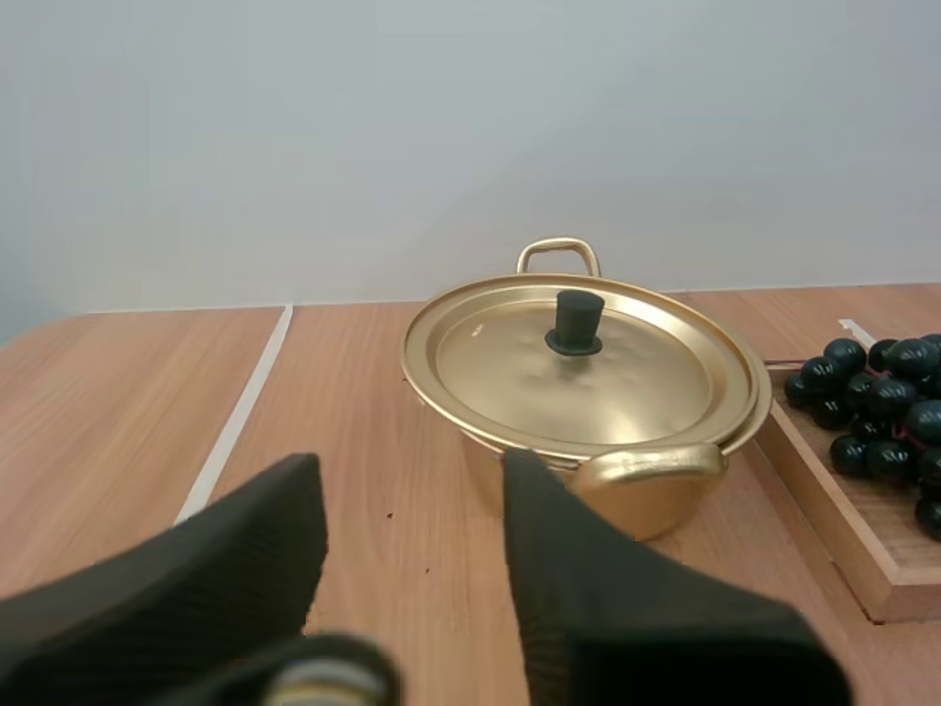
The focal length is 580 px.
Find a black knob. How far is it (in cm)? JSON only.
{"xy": [575, 318], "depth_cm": 26.7}
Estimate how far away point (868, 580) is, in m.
0.241
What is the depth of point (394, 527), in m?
0.288
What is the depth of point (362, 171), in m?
0.435
